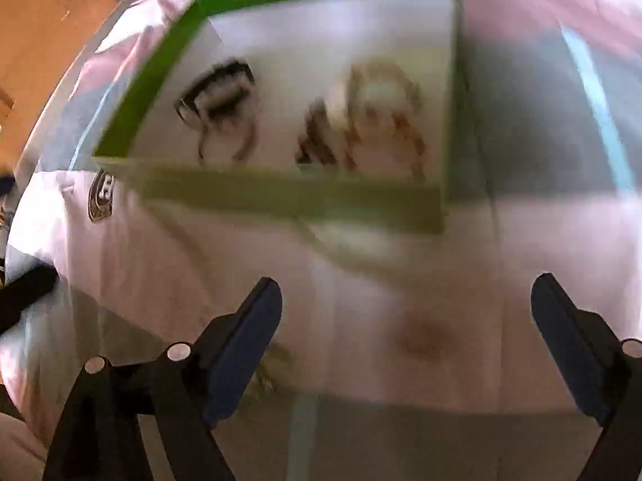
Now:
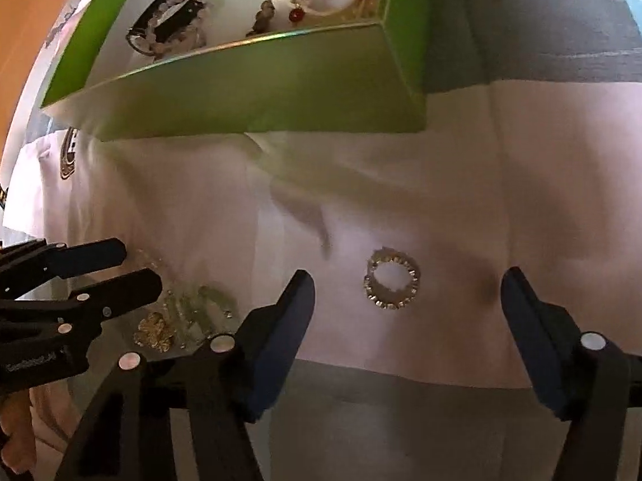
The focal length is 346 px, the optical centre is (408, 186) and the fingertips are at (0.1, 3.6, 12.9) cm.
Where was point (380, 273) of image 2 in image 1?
[408, 335]
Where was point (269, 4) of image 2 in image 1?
[323, 116]
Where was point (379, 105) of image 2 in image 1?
[415, 217]
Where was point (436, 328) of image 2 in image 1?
[449, 373]
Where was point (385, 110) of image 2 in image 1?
[416, 218]
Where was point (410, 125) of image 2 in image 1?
[433, 228]
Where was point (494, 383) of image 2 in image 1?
[493, 410]
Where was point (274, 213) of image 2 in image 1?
[323, 287]
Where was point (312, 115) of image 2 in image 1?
[357, 215]
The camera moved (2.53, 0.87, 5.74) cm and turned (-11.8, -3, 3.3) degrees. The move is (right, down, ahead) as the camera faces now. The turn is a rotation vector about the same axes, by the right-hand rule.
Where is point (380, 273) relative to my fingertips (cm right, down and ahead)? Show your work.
In image 1: (408, 335)
Lens distortion: small
Without the rotation = (408, 335) rotated by (11.8, 3, -3.3) degrees = (432, 256)
Parallax in x = 432 − 380 = 52 px
Pixels from centre = 432 − 408 = 24 px
Depth = (focal length × move right − pixels from centre × move ahead) ÷ parallax = (346 × 2.53 − 24 × 5.74) ÷ 52 = (875.38 − 137.76) ÷ 52 = 737.62 ÷ 52 = 14.2 cm
Right of the camera = (x − centre x) × depth ÷ focal length = (380 − 408) × 14.2 ÷ 346 = -1.1 cm
Down from the camera = (y − centre y) × depth ÷ focal length = (273 − 186) × 14.2 ÷ 346 = 3.6 cm
Offset = (right, down, depth) − fingertips = (-1.1, 3.6, 14.2) − (0.1, 3.6, 12.9) = (-1.2, 0.0, 1.3) cm
Would closing now pinch that exact spot? maybe
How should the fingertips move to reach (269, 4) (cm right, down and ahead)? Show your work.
In image 1: (323, 116)
Lens distortion: too large to triangulate
Depth ≈ 17.2 cm
Right of the camera ≈ -8.2 cm
Down from the camera ≈ -10.8 cm
Offset = (right, down, depth) − fingertips = (-8.2, -10.8, 17.2) − (0.1, 3.6, 12.9) = (-8.3, -14.4, 4.3) cm
Would closing now pinch that exact spot? no
